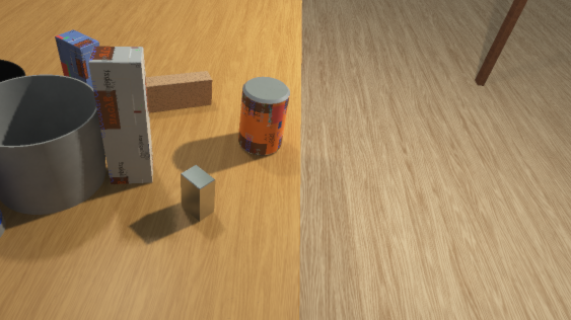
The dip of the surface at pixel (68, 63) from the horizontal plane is 90 deg.
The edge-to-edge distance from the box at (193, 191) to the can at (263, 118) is 126 millimetres.
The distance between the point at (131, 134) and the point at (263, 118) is 195 millimetres.
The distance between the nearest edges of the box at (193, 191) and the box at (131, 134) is 64 millimetres.
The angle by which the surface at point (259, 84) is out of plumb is 90 deg.
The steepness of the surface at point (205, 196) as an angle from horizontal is 90 deg.
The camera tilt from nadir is 49 deg.
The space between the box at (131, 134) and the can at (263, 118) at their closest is 144 millimetres.
